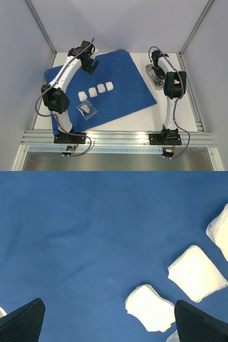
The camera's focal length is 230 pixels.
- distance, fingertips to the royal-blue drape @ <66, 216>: 9 inches
